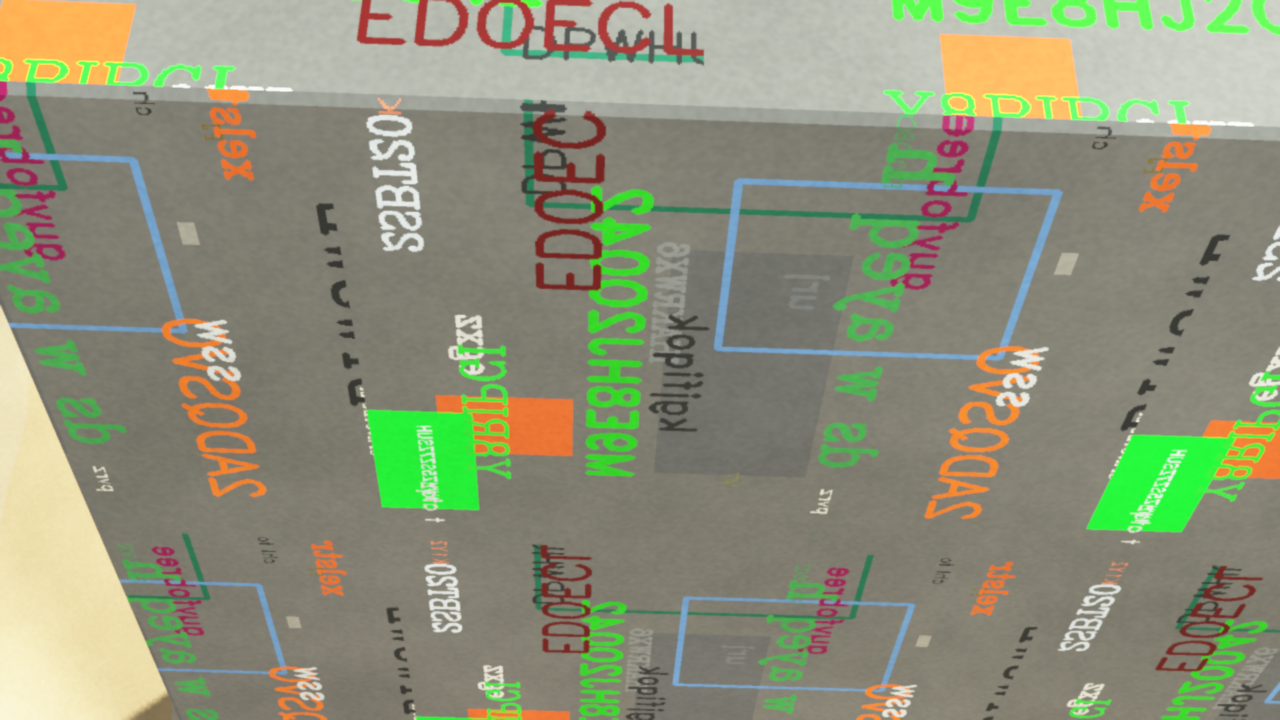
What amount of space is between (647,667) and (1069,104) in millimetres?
111

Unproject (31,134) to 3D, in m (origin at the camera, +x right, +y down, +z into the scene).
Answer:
(-0.050, -0.019, 0.152)

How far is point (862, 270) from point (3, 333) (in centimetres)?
27.9

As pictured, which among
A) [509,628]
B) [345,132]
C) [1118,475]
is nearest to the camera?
[345,132]

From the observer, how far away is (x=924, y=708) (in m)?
0.246

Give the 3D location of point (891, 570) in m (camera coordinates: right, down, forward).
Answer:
(0.029, 0.024, 0.213)

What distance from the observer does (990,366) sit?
0.178 metres

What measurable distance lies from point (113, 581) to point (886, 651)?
189 millimetres

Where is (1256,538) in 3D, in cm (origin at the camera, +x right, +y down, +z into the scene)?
(6.9, 2.0, 20.6)

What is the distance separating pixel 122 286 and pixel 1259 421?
0.367 feet

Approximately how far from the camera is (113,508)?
204 mm

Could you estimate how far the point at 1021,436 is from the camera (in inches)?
7.42

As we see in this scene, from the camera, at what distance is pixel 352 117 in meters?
0.150

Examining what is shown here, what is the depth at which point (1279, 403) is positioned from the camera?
0.599ft

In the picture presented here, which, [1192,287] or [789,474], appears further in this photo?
[789,474]

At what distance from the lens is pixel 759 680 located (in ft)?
0.785

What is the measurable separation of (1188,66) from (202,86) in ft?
0.266

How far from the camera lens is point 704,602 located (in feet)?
0.725

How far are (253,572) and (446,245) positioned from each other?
69 mm

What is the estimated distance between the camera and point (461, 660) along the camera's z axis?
23.6 cm

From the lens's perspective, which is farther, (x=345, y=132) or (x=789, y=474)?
(x=789, y=474)

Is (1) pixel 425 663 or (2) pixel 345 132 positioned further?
(1) pixel 425 663

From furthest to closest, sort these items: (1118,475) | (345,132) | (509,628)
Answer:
(509,628)
(1118,475)
(345,132)
